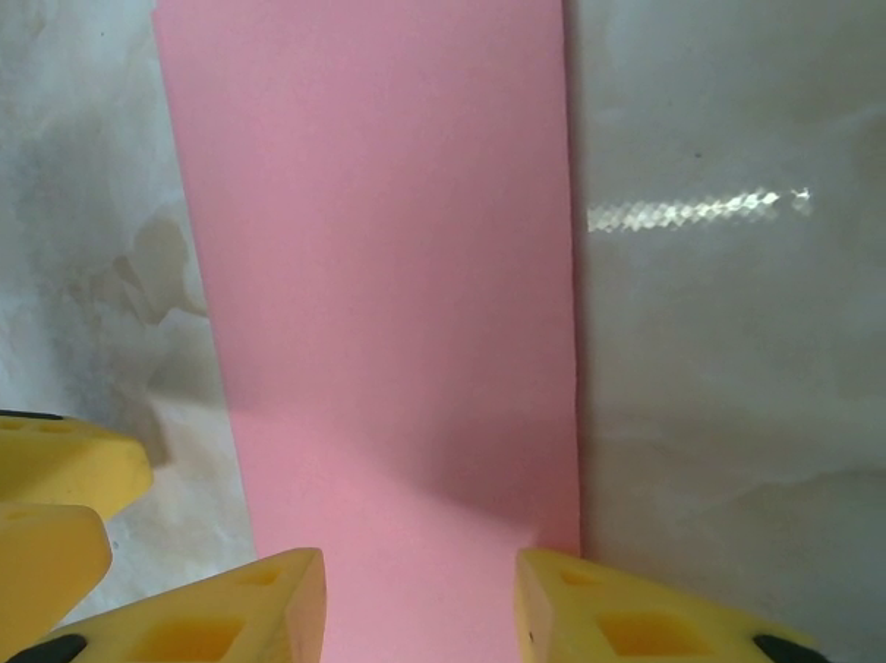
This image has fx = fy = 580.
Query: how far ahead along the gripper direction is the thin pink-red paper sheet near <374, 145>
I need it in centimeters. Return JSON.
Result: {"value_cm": 3.8}
